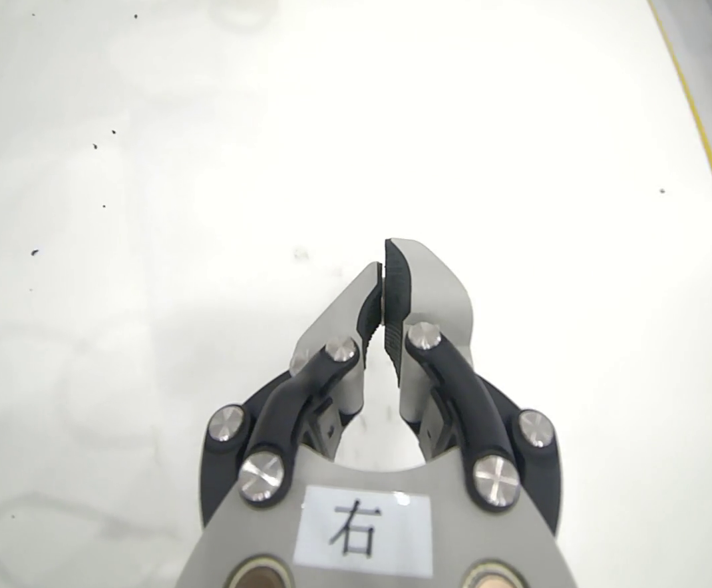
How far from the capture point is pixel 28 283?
0.15 metres

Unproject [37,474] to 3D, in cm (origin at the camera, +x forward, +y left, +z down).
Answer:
(14.5, 14.6, 8.4)

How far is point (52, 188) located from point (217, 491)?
0.595 feet

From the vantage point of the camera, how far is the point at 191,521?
153 mm

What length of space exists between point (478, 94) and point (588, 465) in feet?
0.79

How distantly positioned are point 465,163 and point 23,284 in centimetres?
24.8

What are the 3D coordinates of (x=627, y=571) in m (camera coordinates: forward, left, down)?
(0.187, -0.165, 0.171)

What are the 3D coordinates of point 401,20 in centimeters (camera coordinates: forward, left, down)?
(19.3, -3.1, -18.7)

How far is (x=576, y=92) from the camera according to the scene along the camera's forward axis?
8.36 inches

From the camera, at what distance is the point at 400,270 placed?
0.343ft

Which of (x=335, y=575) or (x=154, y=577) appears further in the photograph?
(x=154, y=577)

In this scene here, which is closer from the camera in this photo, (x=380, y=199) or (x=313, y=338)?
(x=313, y=338)

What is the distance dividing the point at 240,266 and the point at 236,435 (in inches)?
4.23

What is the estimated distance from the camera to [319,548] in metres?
0.05

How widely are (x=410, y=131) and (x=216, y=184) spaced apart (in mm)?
119

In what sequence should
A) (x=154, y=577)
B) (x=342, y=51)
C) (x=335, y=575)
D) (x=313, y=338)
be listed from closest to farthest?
(x=335, y=575)
(x=313, y=338)
(x=154, y=577)
(x=342, y=51)

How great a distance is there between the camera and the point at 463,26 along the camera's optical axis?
0.661 ft

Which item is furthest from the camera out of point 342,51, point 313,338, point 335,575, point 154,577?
point 342,51

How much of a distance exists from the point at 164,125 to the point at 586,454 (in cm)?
30.6

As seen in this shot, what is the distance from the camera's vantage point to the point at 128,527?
5.86 inches

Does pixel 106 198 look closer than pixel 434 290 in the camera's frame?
No

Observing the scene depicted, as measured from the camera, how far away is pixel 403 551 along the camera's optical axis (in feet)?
0.17

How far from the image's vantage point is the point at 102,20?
0.16 m
